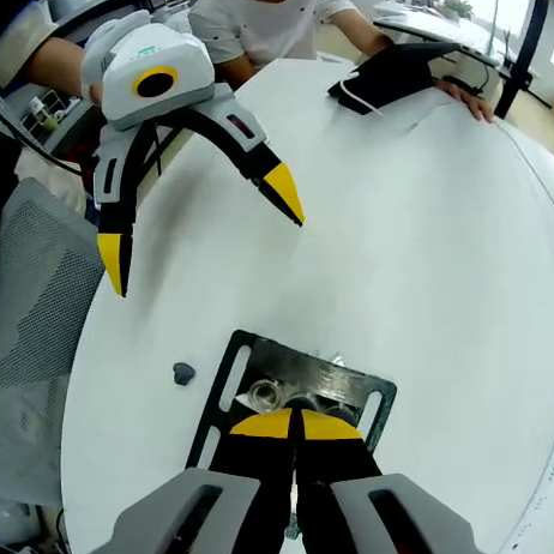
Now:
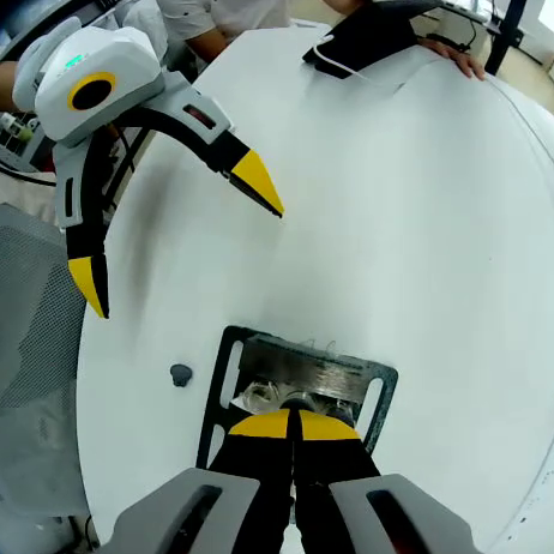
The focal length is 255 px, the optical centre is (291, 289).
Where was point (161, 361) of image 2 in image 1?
[164, 358]
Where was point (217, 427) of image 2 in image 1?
[213, 429]
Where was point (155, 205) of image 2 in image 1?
[178, 209]
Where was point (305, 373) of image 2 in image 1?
[310, 375]
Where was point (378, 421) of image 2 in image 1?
[376, 432]
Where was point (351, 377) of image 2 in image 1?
[354, 381]
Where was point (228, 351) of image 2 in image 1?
[234, 355]
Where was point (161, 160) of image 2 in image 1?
[188, 168]
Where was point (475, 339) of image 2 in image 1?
[473, 360]
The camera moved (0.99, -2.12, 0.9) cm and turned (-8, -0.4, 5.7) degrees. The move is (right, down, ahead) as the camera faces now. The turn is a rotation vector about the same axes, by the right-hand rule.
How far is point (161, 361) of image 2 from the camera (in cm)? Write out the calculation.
Same point in image 1: (164, 358)
Lens distortion: too large to triangulate
Estimated depth ≈ 20.0 cm
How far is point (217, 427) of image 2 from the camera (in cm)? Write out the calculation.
Same point in image 1: (213, 429)
Lens distortion: too large to triangulate
Estimated depth ≈ 18.4 cm
